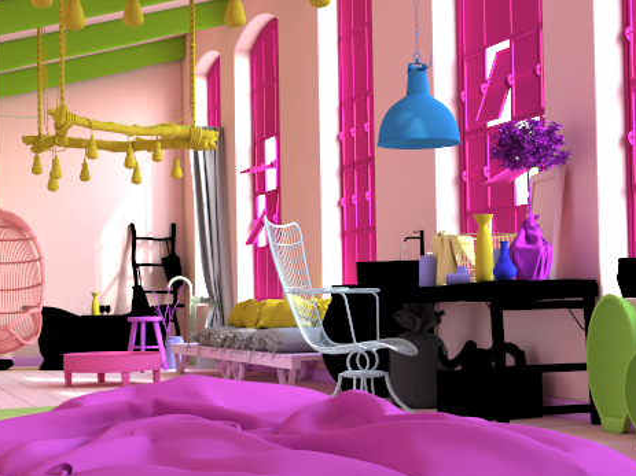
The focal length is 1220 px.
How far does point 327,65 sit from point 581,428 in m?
5.38

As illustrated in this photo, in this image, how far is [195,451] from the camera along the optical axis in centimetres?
263

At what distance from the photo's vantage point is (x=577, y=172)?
23.3 ft

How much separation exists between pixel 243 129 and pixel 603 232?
7138 mm

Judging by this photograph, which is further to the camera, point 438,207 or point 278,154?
point 278,154

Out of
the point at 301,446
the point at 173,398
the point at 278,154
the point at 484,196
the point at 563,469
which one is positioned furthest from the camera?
the point at 278,154

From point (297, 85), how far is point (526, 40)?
3.86 metres

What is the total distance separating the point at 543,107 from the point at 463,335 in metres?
1.67

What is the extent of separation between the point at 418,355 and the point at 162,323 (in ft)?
21.5

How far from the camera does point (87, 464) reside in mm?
2512

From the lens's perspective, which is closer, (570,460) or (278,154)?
(570,460)

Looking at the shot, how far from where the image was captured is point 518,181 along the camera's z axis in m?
16.0

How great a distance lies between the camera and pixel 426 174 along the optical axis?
8969mm

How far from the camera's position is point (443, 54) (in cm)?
891

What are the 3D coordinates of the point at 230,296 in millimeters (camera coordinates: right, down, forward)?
(-977, 658, 13527)

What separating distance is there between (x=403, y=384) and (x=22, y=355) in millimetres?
7879

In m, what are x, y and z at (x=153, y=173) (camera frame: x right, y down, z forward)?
(-2.08, -0.81, 15.42)

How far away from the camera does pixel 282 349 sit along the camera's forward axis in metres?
9.74

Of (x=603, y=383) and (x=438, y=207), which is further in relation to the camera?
(x=438, y=207)

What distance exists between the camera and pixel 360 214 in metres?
10.7

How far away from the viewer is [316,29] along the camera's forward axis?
11.1 metres

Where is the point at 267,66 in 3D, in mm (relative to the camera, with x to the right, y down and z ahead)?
(-545, -1840, 13118)

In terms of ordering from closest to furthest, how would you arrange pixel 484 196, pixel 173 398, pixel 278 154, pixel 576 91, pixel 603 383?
pixel 173 398, pixel 603 383, pixel 576 91, pixel 484 196, pixel 278 154
